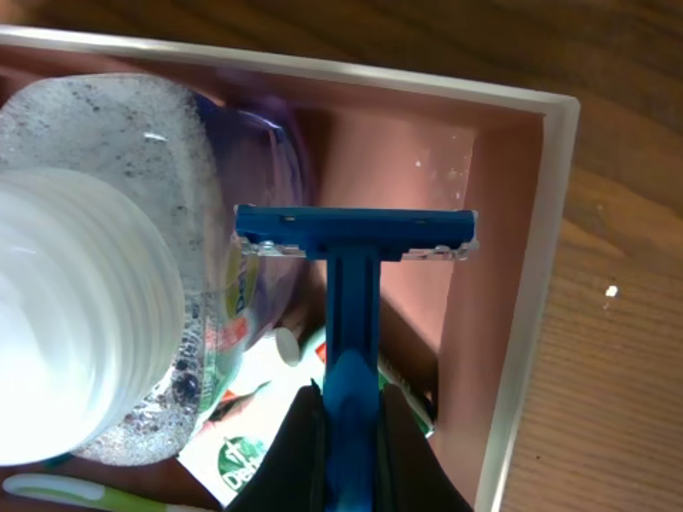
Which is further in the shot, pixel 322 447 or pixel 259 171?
pixel 259 171

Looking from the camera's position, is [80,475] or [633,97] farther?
[80,475]

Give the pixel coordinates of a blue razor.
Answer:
(356, 286)

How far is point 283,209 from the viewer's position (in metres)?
0.084

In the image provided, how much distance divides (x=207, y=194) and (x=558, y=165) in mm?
66

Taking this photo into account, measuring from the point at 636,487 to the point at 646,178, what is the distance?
13.2 centimetres

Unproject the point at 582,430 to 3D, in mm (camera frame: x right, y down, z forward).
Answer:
(102, 74, 191)

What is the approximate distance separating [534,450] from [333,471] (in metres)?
0.151

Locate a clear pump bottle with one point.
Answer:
(115, 270)

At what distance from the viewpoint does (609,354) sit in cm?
18.3

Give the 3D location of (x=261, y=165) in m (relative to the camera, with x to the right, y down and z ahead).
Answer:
(-0.021, -0.024, 0.121)

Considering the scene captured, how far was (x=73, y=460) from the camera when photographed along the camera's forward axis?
21.2 cm

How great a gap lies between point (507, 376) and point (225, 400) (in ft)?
0.362

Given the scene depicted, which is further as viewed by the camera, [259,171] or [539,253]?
[259,171]

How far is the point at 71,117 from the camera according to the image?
0.260 feet

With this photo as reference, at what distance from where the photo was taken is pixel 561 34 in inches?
6.32

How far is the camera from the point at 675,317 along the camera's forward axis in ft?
0.584

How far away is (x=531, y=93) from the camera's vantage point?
84mm

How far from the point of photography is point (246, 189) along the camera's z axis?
10.3cm
